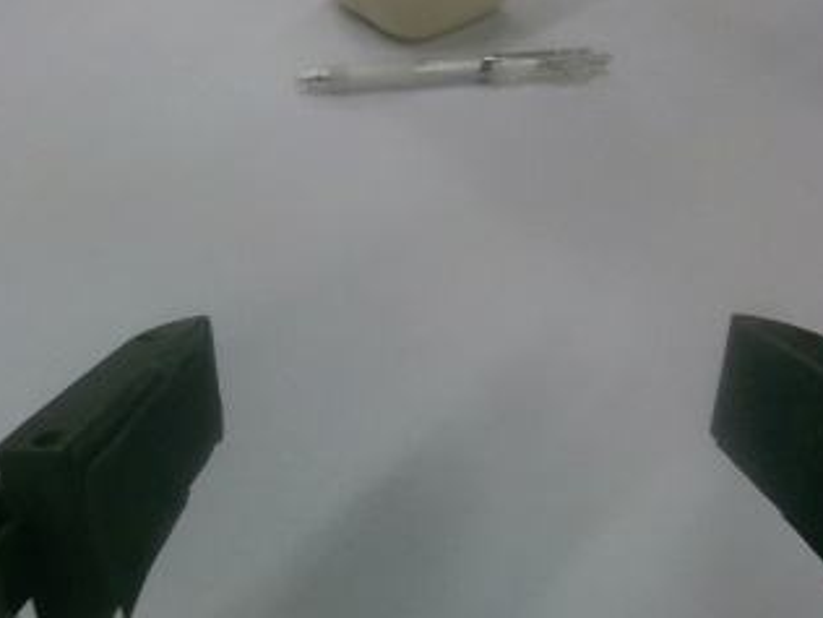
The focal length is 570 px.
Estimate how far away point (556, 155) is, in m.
0.235
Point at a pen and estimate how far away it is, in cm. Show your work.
Pixel: (451, 74)
Opposite edges: (298, 80), (607, 63)
Span in pixels = √((607 - 298)² + (80 - 63)²) = 309 px
True span ≈ 15.1 cm
Distance from the camera = focal length · true span / span in pixels = 570 · 15.1 / 309 = 27.9 cm
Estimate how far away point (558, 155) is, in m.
0.235
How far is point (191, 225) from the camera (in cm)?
20.6
